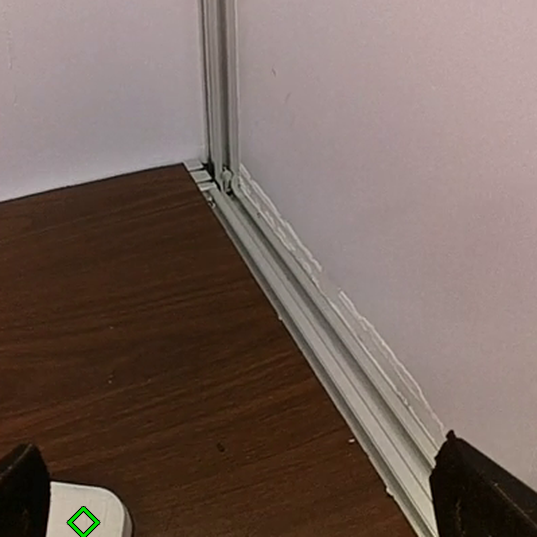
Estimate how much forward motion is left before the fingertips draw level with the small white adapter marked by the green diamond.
Approx. 36 millimetres.

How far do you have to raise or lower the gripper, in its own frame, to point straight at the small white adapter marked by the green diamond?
Offset is 93 millimetres down.

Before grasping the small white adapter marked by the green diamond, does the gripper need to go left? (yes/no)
Yes

